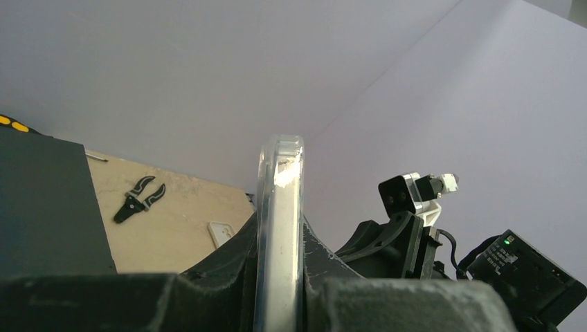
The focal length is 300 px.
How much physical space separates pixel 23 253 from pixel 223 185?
0.571 meters

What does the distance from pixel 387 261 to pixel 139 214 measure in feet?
1.742

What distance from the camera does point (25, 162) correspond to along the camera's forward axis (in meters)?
0.440

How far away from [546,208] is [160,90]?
32.68 inches

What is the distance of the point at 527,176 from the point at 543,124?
0.397ft

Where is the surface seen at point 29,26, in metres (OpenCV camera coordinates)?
(-0.386, -0.204, 0.423)

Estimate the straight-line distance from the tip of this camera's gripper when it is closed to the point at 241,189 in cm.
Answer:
85.8

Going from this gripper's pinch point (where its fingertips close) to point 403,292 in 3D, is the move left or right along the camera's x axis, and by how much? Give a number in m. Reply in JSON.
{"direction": "right", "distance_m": 0.020}

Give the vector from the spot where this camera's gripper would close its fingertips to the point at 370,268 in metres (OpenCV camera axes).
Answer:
(0.065, 0.053, 0.083)

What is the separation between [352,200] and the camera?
858mm

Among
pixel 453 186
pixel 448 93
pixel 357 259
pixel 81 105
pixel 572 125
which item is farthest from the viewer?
pixel 448 93

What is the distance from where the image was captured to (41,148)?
47.5cm

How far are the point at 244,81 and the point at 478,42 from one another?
2.008 feet

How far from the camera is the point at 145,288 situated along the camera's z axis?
0.107 ft

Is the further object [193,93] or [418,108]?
[418,108]

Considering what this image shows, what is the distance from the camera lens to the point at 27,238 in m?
0.374

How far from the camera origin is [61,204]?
436mm

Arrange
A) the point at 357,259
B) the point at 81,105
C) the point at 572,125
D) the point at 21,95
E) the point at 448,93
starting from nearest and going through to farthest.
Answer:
the point at 357,259 → the point at 21,95 → the point at 81,105 → the point at 572,125 → the point at 448,93

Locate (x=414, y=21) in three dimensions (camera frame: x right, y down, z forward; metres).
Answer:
(0.317, -0.400, 0.798)

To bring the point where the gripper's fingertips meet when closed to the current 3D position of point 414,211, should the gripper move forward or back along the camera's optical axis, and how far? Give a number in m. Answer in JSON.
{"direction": "forward", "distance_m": 0.134}

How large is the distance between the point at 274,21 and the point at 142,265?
530 millimetres

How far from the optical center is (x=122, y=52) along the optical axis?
1.662ft

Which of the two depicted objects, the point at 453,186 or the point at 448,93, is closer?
the point at 453,186

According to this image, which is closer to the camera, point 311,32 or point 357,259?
point 357,259

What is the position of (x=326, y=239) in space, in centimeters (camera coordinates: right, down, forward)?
(8.3, 20.9, 87.3)

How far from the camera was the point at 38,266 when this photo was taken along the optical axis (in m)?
0.362

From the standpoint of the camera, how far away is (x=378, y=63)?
2.810ft
